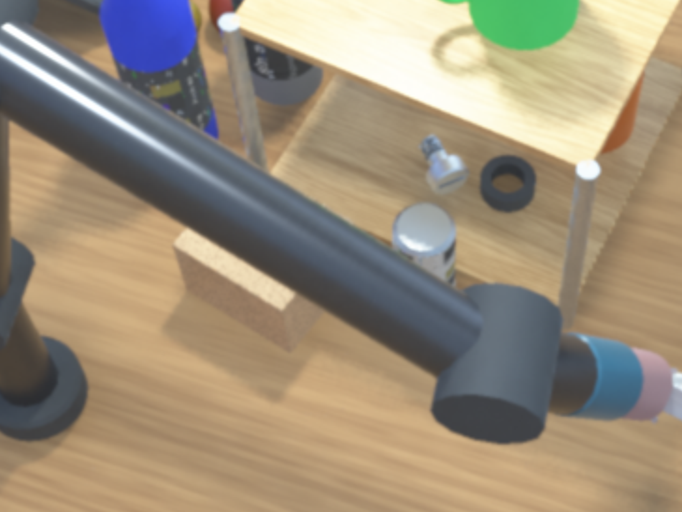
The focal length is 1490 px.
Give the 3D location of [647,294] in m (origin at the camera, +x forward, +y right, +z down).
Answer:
(1.344, 0.280, 0.035)

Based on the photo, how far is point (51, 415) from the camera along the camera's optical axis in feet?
4.208

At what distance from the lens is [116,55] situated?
1312 millimetres

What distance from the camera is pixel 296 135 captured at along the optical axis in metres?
1.440

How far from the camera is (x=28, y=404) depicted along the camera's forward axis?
1284 mm

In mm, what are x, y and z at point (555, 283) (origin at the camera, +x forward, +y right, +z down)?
(1343, 195, 25)

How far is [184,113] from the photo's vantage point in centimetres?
137.4

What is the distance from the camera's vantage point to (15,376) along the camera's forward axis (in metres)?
1.238

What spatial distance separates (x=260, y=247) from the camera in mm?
852

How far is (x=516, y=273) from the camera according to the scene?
1350 millimetres

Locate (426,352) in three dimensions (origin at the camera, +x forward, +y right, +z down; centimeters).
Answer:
(85.5, 4.9, 5.5)

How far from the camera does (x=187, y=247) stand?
1.301 metres
